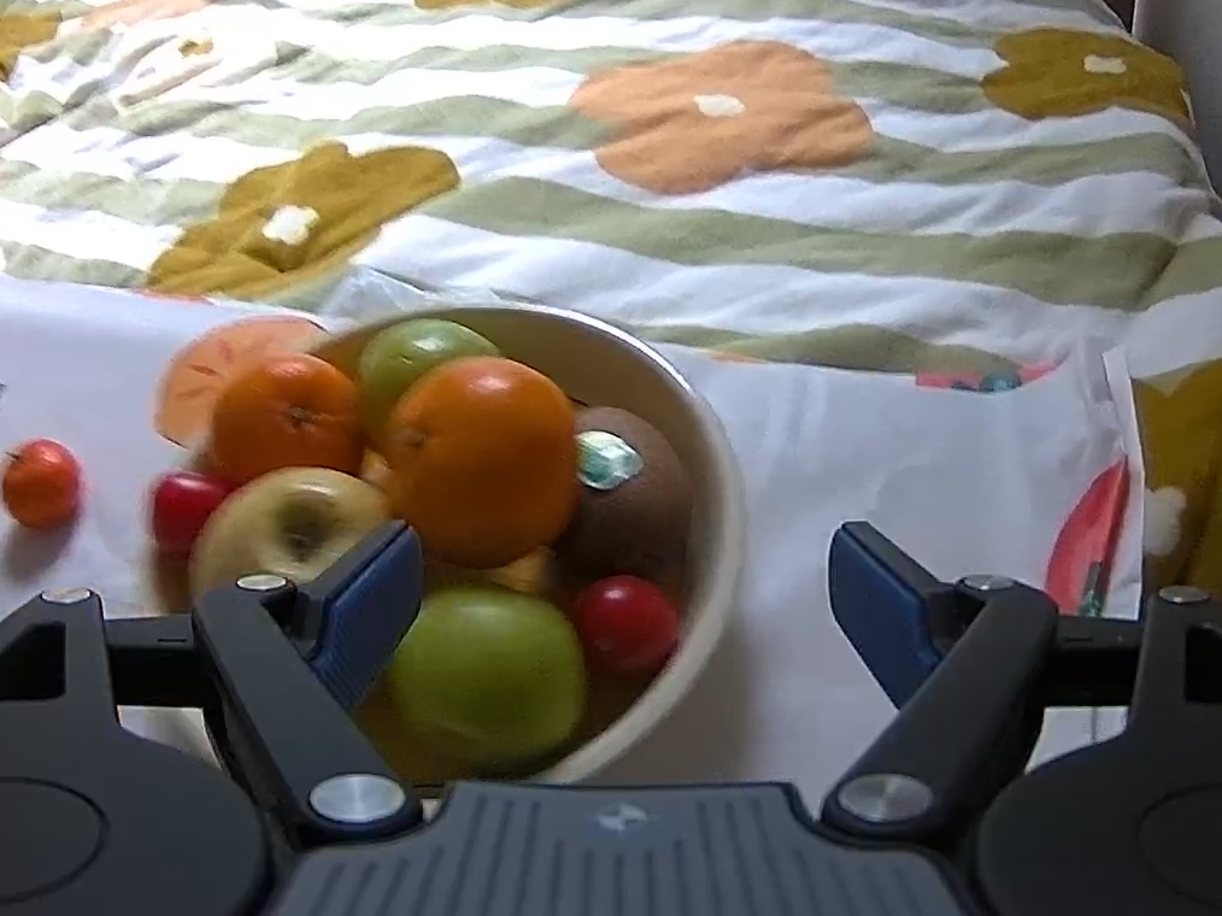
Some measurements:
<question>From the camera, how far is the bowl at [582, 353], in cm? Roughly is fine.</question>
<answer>33</answer>
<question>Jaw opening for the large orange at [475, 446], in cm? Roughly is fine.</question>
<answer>5</answer>
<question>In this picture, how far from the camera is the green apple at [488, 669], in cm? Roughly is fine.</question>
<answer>22</answer>
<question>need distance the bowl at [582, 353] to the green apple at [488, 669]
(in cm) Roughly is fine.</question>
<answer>14</answer>
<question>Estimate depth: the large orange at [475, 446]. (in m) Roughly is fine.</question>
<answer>0.24</answer>
